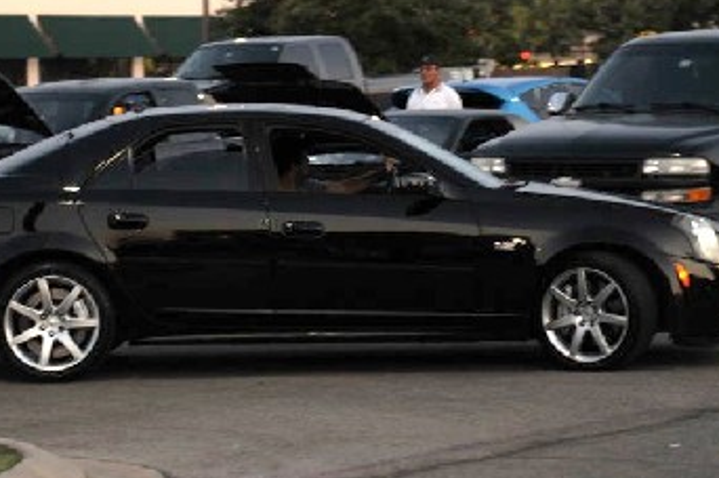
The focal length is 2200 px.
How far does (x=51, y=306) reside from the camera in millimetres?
12568

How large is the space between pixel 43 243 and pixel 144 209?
0.60 m

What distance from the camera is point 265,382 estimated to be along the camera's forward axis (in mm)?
12517

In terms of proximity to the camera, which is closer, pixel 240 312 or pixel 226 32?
pixel 240 312

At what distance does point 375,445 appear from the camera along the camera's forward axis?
1022 centimetres

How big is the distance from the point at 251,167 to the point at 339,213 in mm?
594

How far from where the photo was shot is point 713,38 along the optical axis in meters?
17.9

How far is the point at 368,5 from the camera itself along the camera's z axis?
51.6 metres

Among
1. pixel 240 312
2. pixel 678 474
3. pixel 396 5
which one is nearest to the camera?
pixel 678 474

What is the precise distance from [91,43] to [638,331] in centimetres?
5531

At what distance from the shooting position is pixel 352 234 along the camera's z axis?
12.6 metres

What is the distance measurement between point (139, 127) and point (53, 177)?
59cm

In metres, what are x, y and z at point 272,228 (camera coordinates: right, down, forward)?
(-0.50, -0.06, 12.55)

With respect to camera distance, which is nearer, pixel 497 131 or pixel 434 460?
pixel 434 460

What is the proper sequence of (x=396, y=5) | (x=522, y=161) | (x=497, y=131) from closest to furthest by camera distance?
(x=522, y=161)
(x=497, y=131)
(x=396, y=5)

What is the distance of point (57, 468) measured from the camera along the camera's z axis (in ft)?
30.4

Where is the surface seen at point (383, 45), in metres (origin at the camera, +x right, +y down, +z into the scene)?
(0.58, -4.60, 52.35)

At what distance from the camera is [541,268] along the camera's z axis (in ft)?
41.3

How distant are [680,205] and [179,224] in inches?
195

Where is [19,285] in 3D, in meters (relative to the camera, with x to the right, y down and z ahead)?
(-1.94, 0.26, 12.55)

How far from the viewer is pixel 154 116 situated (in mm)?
12885

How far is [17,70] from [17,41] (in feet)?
8.61

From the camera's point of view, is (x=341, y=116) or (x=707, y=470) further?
(x=341, y=116)
